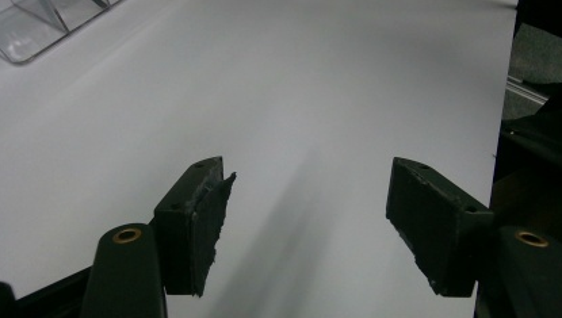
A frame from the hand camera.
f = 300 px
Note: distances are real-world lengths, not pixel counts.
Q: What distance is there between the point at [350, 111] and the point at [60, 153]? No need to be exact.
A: 20 cm
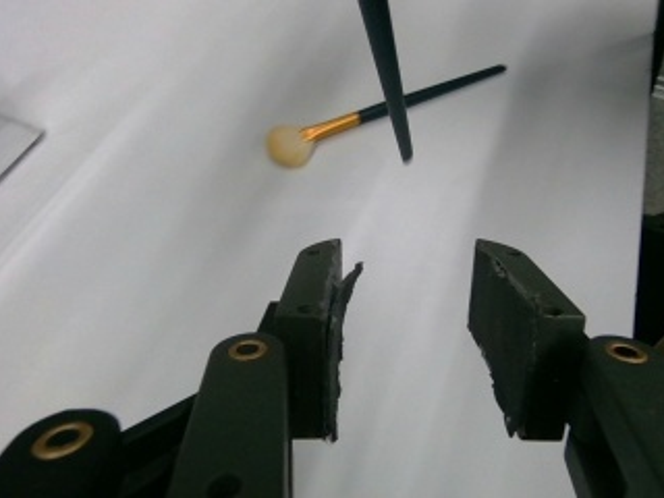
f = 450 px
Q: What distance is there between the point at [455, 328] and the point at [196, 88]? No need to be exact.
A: 21 cm
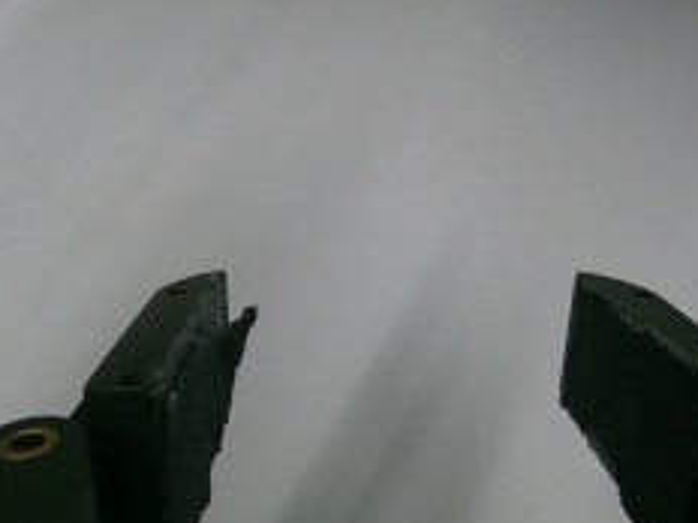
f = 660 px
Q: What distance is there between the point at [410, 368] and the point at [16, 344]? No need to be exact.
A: 11 cm
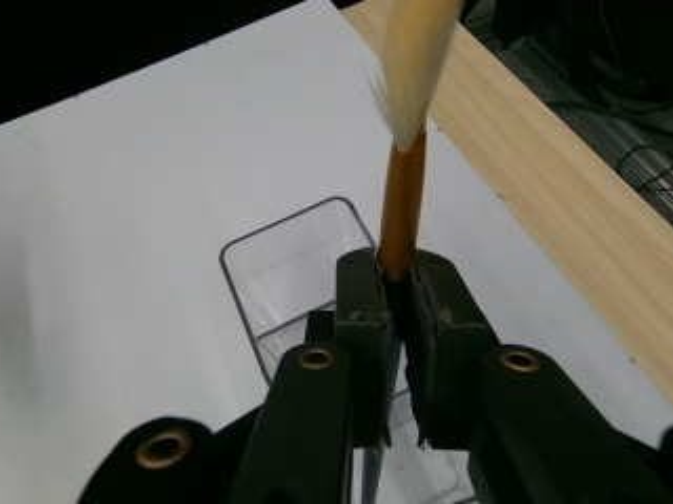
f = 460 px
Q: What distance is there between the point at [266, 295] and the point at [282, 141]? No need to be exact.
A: 17 cm
